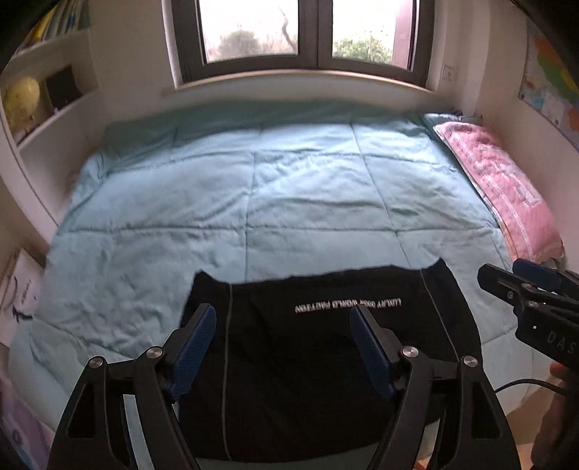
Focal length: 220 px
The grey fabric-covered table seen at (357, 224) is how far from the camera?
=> I can't answer that: there isn't a grey fabric-covered table in the photo.
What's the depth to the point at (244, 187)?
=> 607 millimeters
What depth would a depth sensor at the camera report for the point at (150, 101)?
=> 724 millimeters
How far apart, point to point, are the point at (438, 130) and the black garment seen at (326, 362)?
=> 991 millimeters
